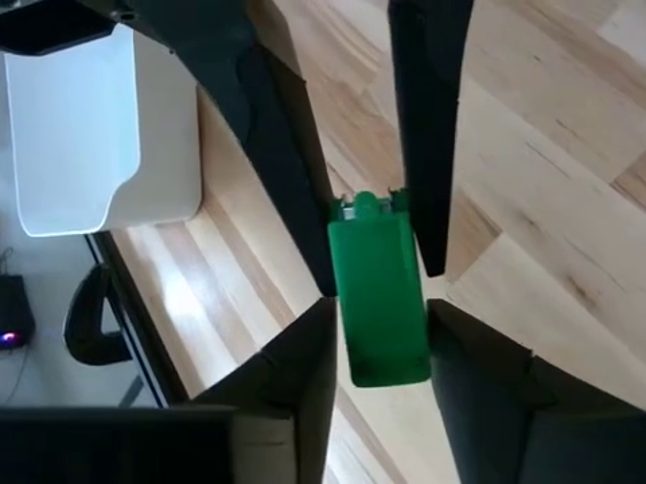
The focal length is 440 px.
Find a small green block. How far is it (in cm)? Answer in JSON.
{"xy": [377, 270], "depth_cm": 8.4}
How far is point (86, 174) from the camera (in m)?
0.399
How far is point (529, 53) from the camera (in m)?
0.202
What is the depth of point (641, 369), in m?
0.174
